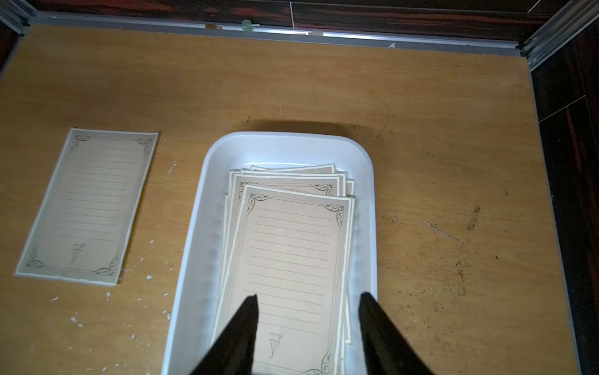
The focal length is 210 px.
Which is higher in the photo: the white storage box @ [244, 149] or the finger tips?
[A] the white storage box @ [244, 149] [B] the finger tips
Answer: [A] the white storage box @ [244, 149]
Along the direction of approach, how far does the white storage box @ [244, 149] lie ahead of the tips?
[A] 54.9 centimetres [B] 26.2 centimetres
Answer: [B] 26.2 centimetres
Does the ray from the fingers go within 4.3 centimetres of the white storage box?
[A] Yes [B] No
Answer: [B] No
